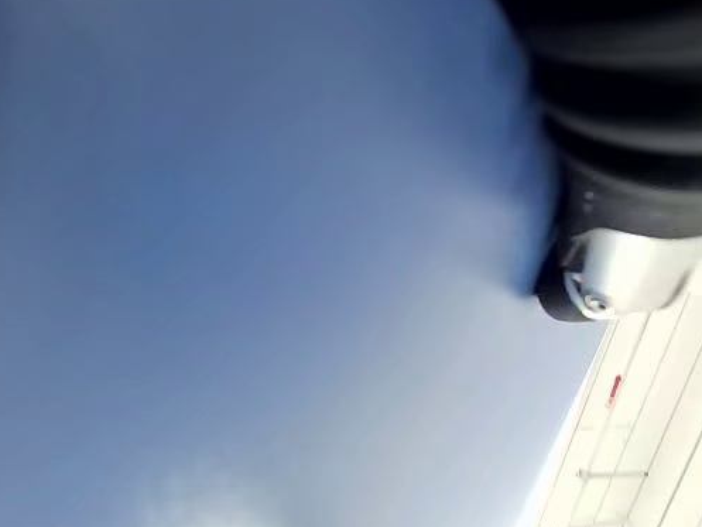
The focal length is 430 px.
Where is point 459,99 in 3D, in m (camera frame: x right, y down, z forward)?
(0.018, -0.027, 0.071)

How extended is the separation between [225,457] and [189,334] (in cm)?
3.2

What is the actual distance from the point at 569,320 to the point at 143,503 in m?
0.10

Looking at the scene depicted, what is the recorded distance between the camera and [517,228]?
9.1cm

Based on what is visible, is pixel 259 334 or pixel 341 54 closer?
pixel 341 54

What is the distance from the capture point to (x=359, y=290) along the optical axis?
0.330ft

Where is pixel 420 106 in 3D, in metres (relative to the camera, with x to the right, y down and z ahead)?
(0.011, -0.025, 0.068)

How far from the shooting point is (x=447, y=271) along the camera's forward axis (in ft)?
0.33

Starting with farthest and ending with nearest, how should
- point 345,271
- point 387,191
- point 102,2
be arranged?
point 345,271
point 387,191
point 102,2

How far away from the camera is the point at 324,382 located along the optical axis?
10.5cm

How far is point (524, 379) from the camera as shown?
109 mm

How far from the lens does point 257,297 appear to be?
0.09 m

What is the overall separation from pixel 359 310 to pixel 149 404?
0.159 ft

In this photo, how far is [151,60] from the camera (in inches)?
1.84

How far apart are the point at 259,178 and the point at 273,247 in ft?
0.08

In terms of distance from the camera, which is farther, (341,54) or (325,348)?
(325,348)

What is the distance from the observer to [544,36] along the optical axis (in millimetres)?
74

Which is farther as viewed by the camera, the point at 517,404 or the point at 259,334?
the point at 517,404

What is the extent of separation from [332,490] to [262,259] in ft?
0.23

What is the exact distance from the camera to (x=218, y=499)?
98 mm

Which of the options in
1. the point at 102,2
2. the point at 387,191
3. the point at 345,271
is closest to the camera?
the point at 102,2

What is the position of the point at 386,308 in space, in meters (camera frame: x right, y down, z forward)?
(0.009, 0.011, 0.108)
